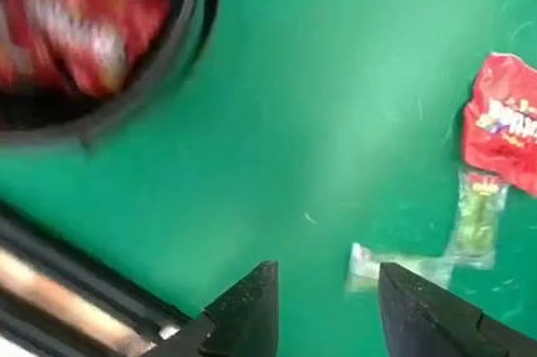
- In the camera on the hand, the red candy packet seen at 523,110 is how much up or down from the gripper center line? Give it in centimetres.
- 3 cm up
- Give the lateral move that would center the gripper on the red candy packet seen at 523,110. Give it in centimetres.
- 14 cm right
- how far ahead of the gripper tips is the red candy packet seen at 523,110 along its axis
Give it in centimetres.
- 17 cm
